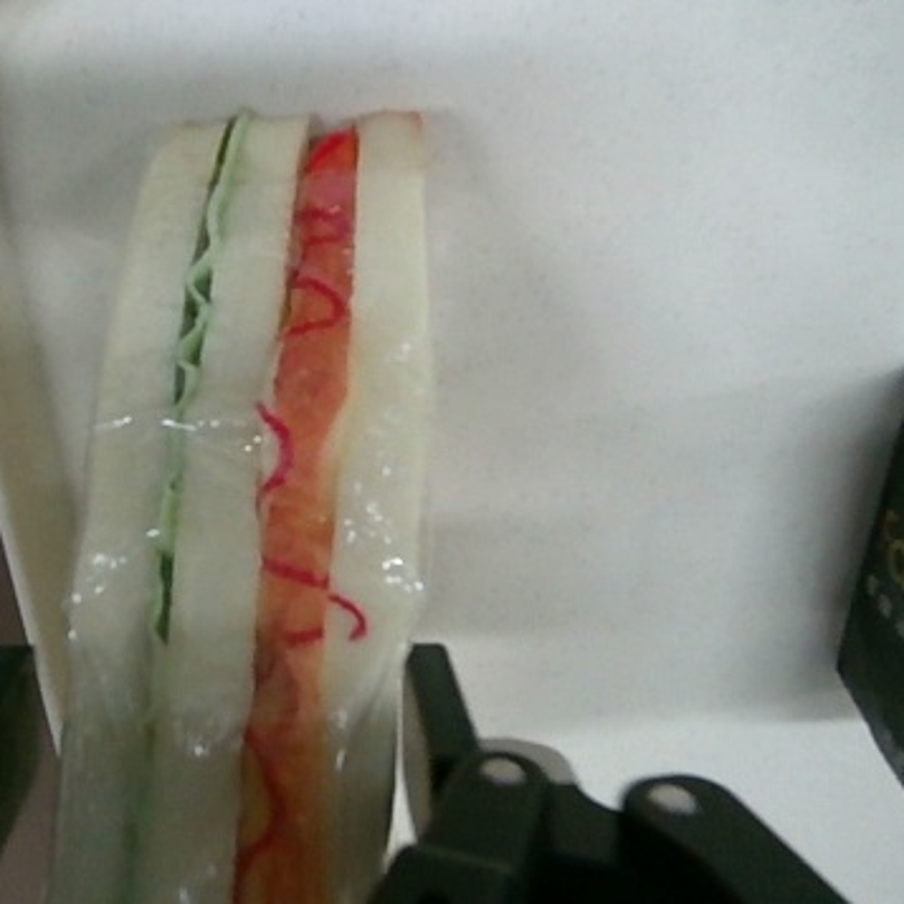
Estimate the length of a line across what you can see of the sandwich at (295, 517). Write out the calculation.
Actual span ≈ 4.5 cm
Edges: (83, 503), (417, 526)
Span in pixels = √((417 − 83)² + (526 − 503)²) = 335 px
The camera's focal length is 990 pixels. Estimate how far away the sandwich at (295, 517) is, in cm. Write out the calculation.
Distance = focal length × actual span ÷ span in pixels = 990 × 4.5 ÷ 335 = 13.3 cm
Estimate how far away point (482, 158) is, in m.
0.18
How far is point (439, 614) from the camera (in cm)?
20.9
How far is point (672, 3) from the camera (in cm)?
17.0
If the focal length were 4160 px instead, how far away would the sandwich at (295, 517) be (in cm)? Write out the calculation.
Distance = focal length × actual span ÷ span in pixels = 4160 × 4.5 ÷ 335 = 55.9 cm
